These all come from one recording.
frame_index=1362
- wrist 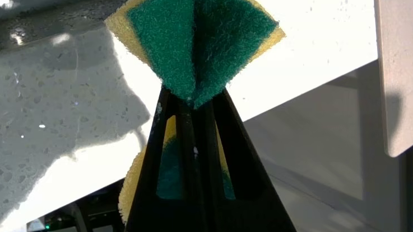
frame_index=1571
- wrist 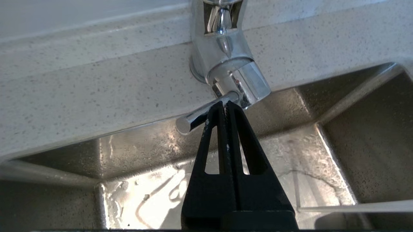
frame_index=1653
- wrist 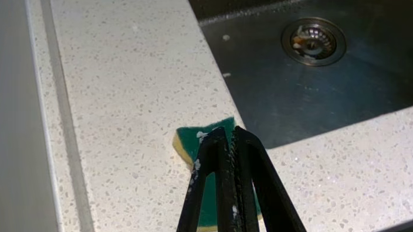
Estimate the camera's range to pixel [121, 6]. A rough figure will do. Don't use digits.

Forty-five centimetres

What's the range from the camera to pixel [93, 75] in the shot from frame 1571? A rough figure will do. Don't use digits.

Twenty-seven centimetres

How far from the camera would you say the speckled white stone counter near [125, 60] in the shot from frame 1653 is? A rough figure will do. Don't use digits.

Forty-one centimetres

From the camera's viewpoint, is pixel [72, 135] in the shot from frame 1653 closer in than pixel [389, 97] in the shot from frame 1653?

Yep

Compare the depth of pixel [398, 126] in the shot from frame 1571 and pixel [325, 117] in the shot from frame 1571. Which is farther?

Pixel [325, 117] in the shot from frame 1571

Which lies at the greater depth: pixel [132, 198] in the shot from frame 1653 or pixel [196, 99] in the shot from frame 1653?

Pixel [196, 99] in the shot from frame 1653

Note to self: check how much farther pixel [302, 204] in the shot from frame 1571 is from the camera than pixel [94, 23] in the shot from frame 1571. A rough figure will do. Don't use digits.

Fifteen centimetres

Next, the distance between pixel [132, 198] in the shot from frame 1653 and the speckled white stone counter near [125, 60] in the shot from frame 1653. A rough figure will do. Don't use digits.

Sixteen centimetres

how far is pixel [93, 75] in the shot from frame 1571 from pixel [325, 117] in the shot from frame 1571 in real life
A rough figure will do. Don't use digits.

Forty-four centimetres

